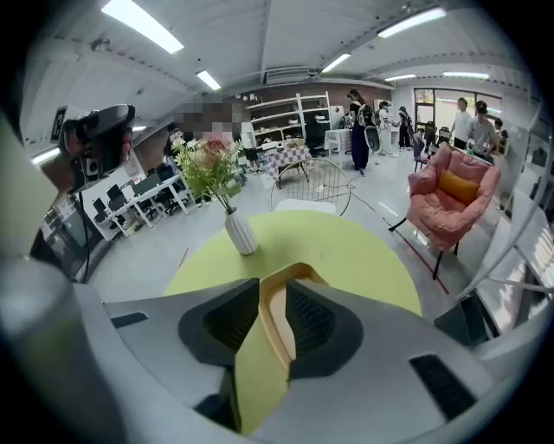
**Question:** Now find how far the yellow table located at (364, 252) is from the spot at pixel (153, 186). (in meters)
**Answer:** 3.14

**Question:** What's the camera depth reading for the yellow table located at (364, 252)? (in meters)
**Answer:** 0.26

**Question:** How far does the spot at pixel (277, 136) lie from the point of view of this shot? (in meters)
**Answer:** 4.11

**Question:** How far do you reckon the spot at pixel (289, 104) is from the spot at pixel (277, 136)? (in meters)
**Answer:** 1.17

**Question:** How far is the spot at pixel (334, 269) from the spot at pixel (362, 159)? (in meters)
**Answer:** 2.99

